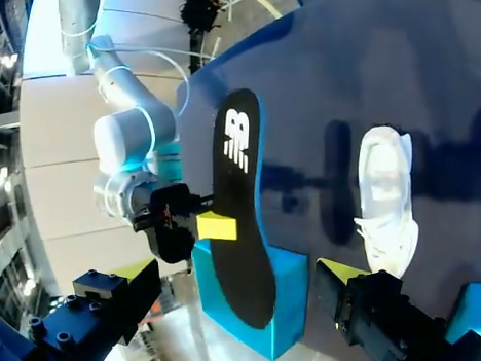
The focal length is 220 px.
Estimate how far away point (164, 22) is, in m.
1.880
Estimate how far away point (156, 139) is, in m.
0.397
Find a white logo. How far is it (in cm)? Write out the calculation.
Position in the image: (236, 122)
Edge pixels: (236, 163), (237, 112)
Apparent span = √((237 − 236)² + (163 − 112)²) = 51 px
Real span ≈ 4.8 cm
Depth = focal length × real span / apparent span = 220 × 4.8 / 51 = 20.7 cm
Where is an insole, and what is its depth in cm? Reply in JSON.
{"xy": [242, 262], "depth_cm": 21.1}
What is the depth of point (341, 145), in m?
0.416
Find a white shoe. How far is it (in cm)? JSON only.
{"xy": [387, 225], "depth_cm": 23.8}
